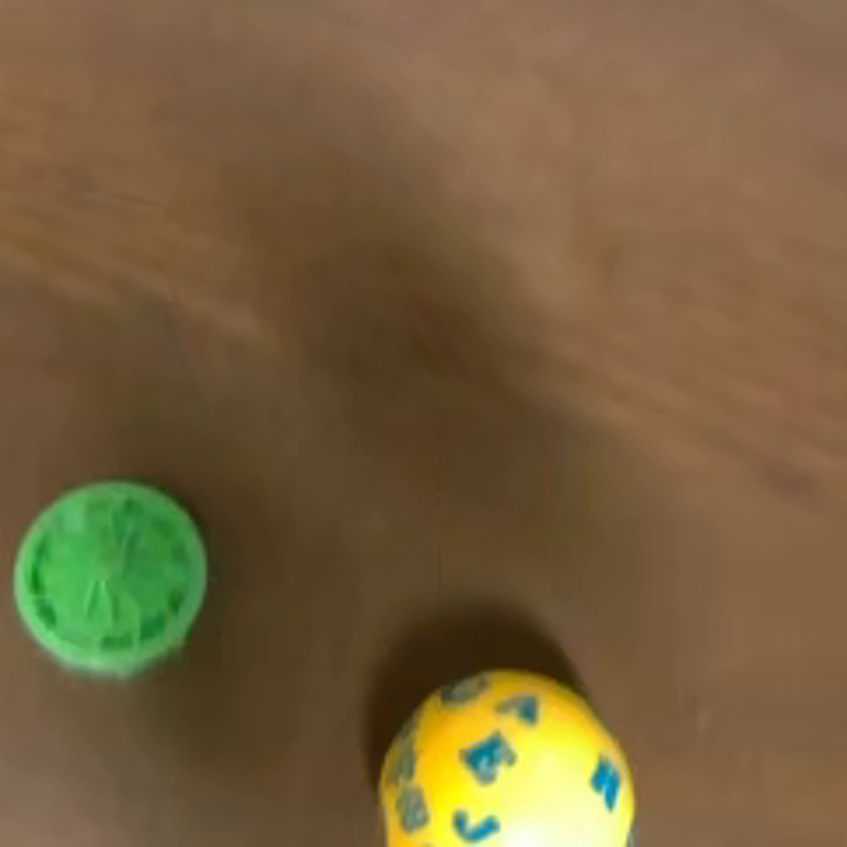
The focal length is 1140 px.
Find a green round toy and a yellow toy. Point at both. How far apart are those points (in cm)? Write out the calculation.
Green round toy: at (113, 565), depth ≈ 31.4 cm
Yellow toy: at (509, 796), depth ≈ 26.9 cm
Gap across the image ≈ 11.5 cm
Depth gap = 31.4 - 26.9 = 4.5 cm
Distance = sqrt(gap across the image^2 + depth gap^2) = sqrt(11.5^2 + 4.5^2) = 12.3 cm
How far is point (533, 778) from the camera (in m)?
0.27
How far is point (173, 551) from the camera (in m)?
0.32
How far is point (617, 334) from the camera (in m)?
0.41
